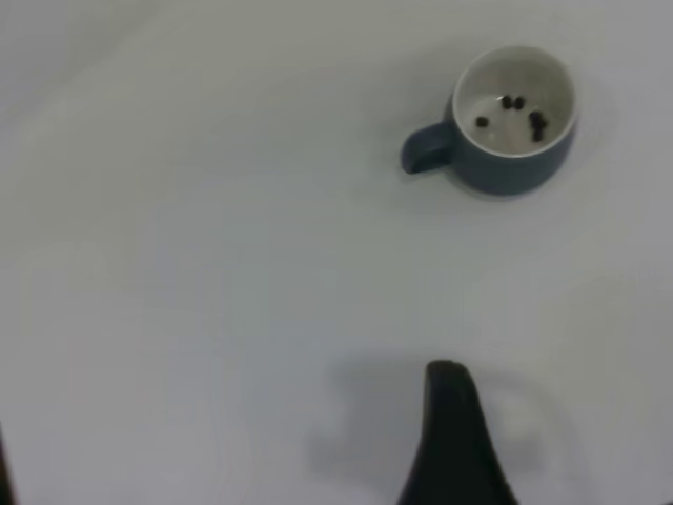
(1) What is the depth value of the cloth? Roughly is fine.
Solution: Cloth not visible.
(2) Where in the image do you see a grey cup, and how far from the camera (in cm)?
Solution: (514, 121), 49 centimetres
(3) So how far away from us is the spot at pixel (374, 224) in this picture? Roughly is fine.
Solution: 51 centimetres.
